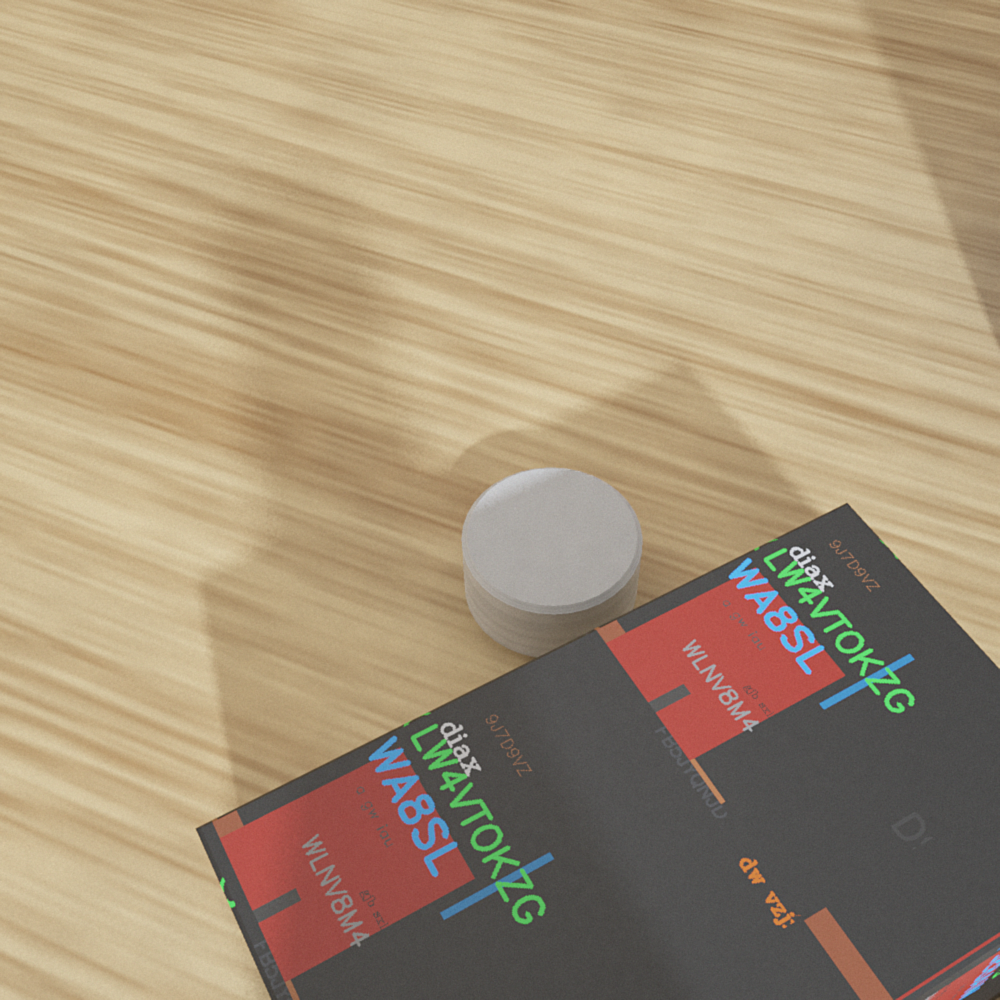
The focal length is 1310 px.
> I'd like to know the distance between the point at (614, 2) and the cylinder at pixel (549, 558). Answer in millimeters.
248
> Under 200 millimeters from the camera, the point at (456, 534)? Return a boolean.
false
> how much further is the point at (614, 2) than the cylinder at pixel (549, 558) from the cam
Answer in millimeters.
166
> how far the point at (294, 583) from the point at (798, 663)
Answer in millimeters.
133
> The point at (825, 845) is how far from the camera, in millimeters?
193
